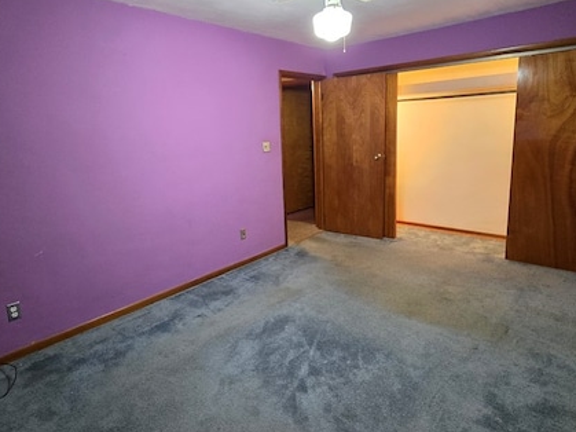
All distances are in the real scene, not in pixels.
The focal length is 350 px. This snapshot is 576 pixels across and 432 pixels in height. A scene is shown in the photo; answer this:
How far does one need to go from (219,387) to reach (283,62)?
313cm

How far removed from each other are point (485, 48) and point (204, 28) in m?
2.60

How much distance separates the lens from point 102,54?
2.30 m

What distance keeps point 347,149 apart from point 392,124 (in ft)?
2.00

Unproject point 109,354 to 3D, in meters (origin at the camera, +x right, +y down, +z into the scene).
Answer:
(-1.16, 0.88, 2.26)

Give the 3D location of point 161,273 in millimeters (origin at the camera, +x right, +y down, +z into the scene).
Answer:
(-1073, 471, 2922)

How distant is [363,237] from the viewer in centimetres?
446

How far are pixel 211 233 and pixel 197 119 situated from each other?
105 centimetres

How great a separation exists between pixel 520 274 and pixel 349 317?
1779 millimetres

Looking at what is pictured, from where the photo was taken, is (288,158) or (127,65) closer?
(127,65)

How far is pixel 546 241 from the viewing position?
334 cm

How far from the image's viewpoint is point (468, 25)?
3271mm

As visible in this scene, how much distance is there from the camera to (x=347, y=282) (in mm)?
3171

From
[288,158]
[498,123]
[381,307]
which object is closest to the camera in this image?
[381,307]

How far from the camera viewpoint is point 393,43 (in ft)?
12.2

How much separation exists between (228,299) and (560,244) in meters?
3.02

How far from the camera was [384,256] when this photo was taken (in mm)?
3796

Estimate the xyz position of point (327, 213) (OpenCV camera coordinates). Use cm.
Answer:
(52, -4, 470)

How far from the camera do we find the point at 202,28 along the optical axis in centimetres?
285

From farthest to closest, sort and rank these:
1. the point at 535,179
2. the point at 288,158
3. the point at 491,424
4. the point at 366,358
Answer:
the point at 288,158, the point at 535,179, the point at 366,358, the point at 491,424

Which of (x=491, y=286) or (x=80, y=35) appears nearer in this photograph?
(x=80, y=35)

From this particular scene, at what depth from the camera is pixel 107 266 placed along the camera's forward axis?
101 inches

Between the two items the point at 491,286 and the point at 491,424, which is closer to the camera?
the point at 491,424
